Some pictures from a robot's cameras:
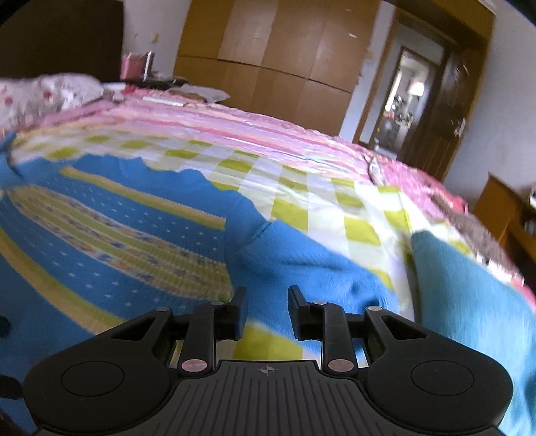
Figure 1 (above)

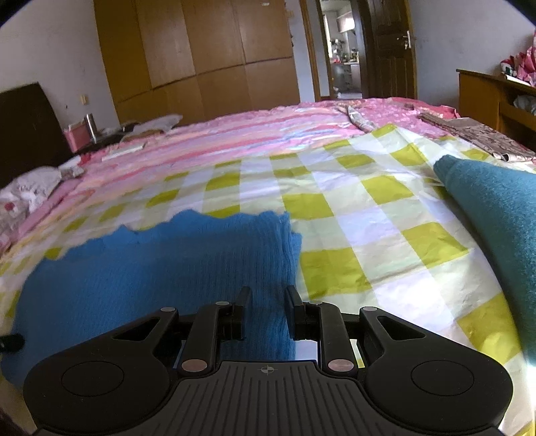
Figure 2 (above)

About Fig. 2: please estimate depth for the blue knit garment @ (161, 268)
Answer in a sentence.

In camera coordinates, the blue knit garment @ (161, 268) has a depth of 0.217 meters.

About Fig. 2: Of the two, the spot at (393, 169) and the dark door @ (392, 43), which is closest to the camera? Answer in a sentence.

Of the spot at (393, 169) and the dark door @ (392, 43), the one in front from the camera's view is the spot at (393, 169).

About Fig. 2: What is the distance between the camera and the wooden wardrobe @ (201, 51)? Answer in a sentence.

From the look of it, the wooden wardrobe @ (201, 51) is 1.652 meters from the camera.

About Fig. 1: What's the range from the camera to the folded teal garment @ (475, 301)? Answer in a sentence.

Looking through the camera, the folded teal garment @ (475, 301) is about 0.178 meters away.

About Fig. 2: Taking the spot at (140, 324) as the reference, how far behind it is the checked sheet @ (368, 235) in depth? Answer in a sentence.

Along the depth axis, the checked sheet @ (368, 235) lies beyond the spot at (140, 324) by 0.174 meters.

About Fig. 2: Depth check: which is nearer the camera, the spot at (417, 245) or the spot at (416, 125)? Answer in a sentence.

Looking at the spot at (417, 245) and the spot at (416, 125), the camera sits closer to the spot at (417, 245).

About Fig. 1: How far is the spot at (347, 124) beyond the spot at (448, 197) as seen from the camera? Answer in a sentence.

The additional distance from the camera to the spot at (347, 124), beyond the spot at (448, 197), is 1.381 meters.

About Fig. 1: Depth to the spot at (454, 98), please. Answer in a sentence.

The z-distance from the camera to the spot at (454, 98) is 1.768 meters.

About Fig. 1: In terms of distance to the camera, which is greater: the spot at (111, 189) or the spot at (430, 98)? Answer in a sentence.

Measured from the camera, the farther of the spot at (111, 189) and the spot at (430, 98) is the spot at (430, 98).

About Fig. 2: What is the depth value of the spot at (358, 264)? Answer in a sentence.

From where the picture was taken, the spot at (358, 264) is about 0.222 meters away.

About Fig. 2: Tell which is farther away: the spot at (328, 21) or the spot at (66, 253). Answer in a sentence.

Between the spot at (328, 21) and the spot at (66, 253), the greater distance from the camera belongs to the spot at (328, 21).

